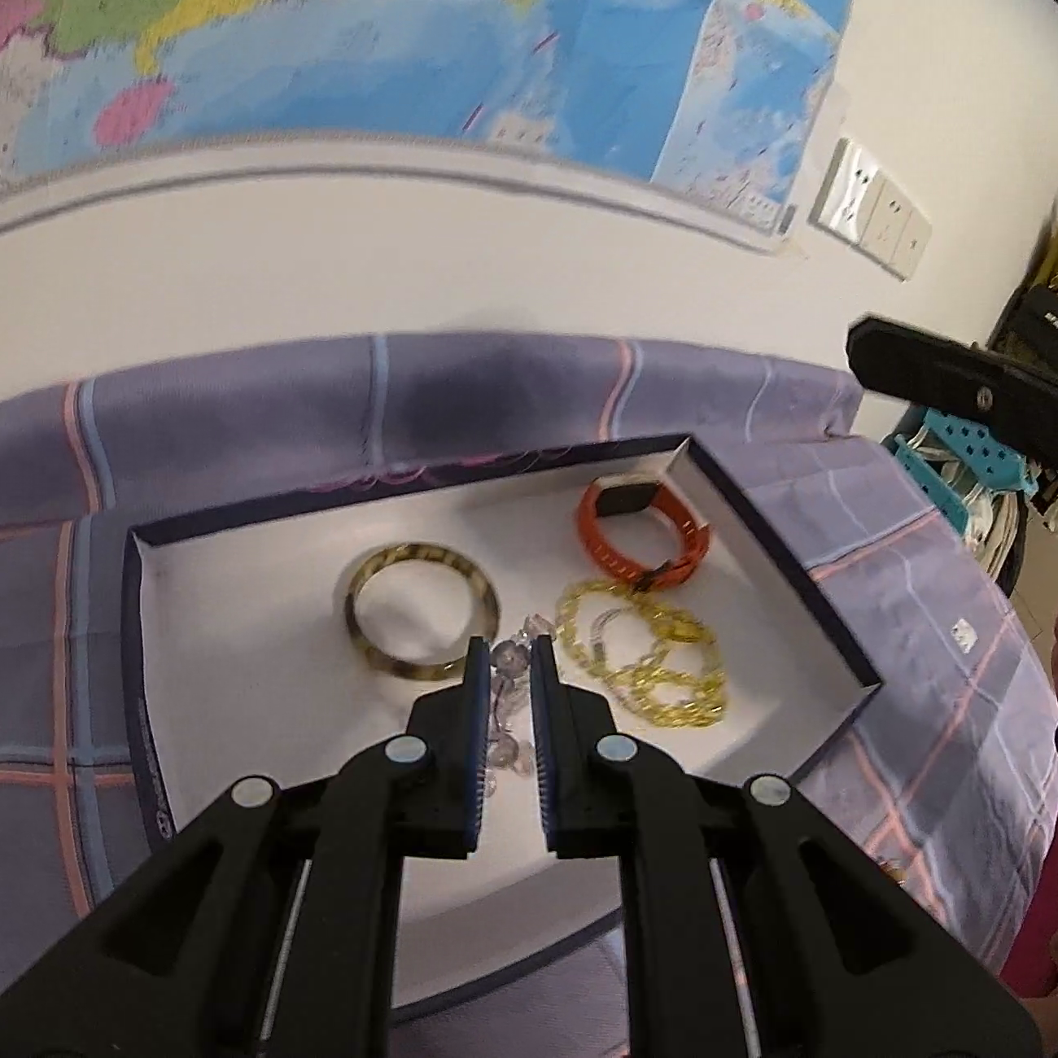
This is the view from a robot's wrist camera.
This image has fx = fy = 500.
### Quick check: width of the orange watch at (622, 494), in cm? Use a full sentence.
To grasp the orange watch at (622, 494), the gripper must open about 6.7 cm.

